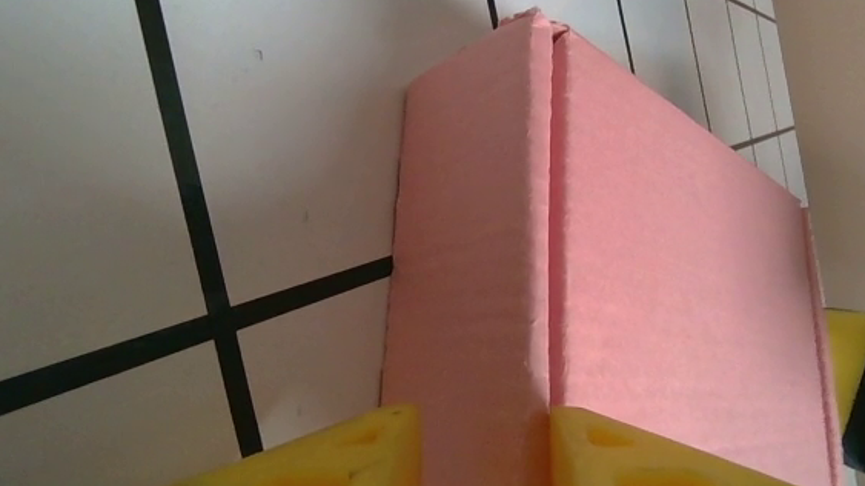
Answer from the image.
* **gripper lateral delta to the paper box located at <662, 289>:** Right 1.5 inches
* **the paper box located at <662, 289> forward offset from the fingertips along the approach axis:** 1.5 inches
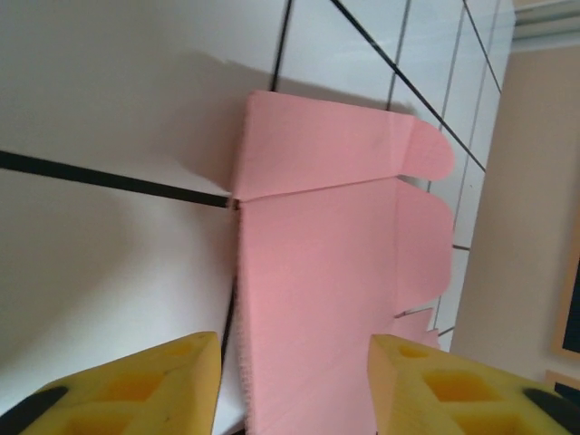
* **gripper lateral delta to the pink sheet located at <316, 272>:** Right 0.5 inches
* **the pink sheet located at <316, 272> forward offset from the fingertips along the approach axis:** 3.1 inches
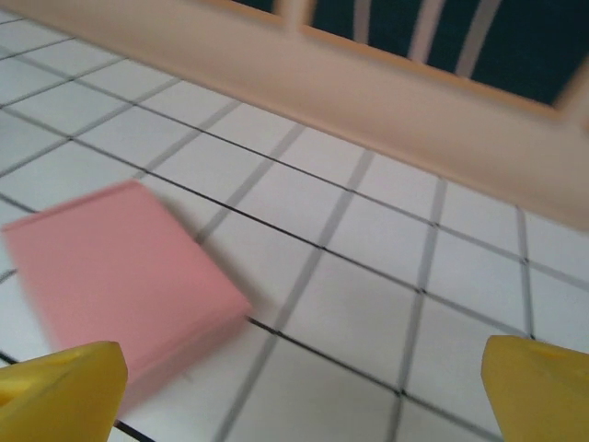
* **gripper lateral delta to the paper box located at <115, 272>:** Left 4.9 inches
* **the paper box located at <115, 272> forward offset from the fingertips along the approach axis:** 5.5 inches
